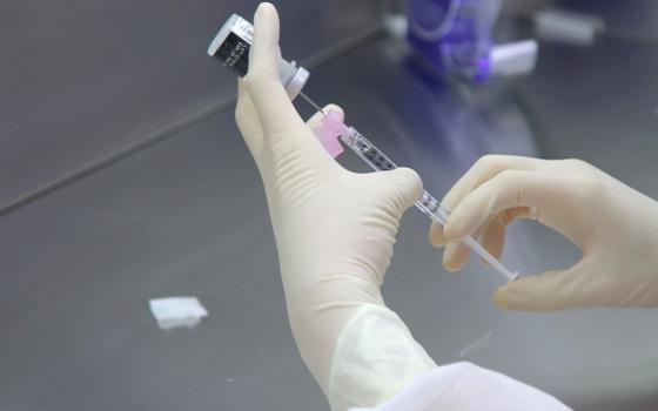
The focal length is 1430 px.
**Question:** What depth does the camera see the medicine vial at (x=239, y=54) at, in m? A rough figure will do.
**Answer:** roughly 0.71 metres

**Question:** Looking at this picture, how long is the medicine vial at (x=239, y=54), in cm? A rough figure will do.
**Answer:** roughly 5 centimetres

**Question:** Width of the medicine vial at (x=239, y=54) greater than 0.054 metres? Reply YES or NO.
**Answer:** NO

